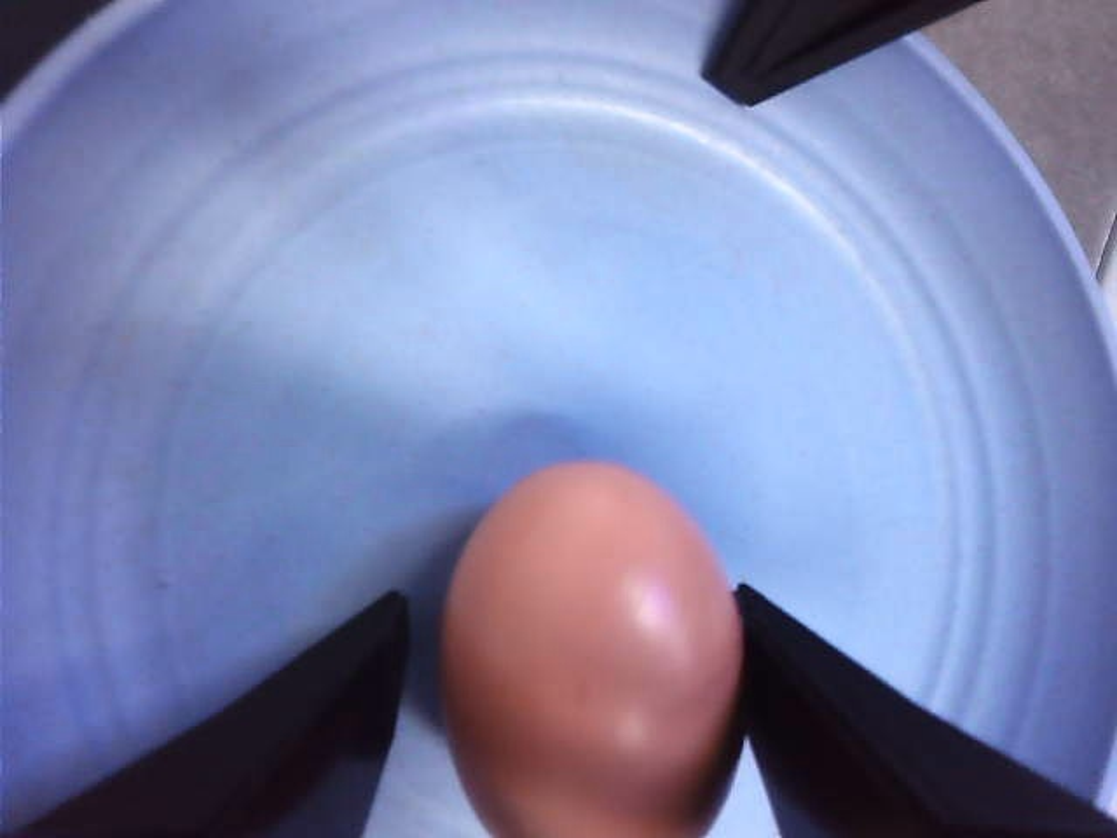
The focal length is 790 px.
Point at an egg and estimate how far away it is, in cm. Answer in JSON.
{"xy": [596, 638], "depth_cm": 9.7}
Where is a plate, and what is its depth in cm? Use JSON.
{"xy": [355, 262], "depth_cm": 13.1}
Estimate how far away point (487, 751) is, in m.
0.099
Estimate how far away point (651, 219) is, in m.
0.150
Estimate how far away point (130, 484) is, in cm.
11.7
